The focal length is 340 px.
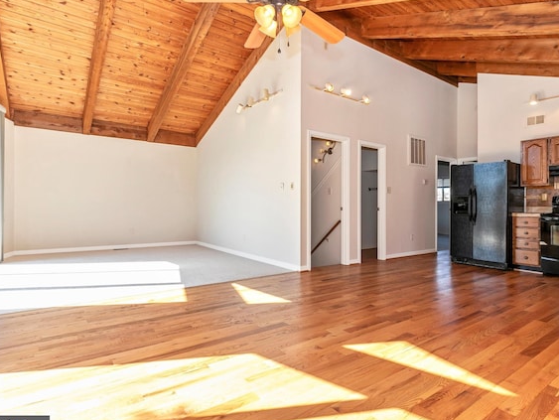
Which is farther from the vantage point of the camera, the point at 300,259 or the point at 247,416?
the point at 300,259

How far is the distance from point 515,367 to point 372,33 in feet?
17.1

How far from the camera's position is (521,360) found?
7.25 feet

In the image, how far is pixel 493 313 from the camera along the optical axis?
3.16 m

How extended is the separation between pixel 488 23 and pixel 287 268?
4276 millimetres

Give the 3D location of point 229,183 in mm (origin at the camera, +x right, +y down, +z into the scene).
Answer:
(-1027, -561, 7146)

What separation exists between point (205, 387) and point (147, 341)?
0.87 metres

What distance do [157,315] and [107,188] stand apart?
5.48 meters

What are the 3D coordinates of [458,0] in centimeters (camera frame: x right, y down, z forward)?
(232, -271, 431)

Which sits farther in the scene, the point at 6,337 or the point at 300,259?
the point at 300,259

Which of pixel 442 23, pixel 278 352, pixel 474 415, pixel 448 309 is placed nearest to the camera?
pixel 474 415

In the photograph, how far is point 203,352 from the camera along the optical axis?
2.40m

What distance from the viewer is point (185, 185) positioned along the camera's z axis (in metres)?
8.72

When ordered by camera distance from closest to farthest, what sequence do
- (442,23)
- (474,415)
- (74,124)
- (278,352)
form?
(474,415) < (278,352) < (442,23) < (74,124)

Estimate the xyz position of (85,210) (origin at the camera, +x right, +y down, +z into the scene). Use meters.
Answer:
(-4.16, 0.02, 7.51)

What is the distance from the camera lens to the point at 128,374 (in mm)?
2114

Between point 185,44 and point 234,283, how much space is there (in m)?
4.17

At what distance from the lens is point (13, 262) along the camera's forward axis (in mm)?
5932

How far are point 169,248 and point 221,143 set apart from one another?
8.71 ft

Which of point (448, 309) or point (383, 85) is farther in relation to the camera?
point (383, 85)

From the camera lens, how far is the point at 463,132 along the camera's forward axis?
7.50m

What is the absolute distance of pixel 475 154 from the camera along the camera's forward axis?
24.0 ft

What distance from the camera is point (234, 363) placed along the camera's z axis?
2236 mm
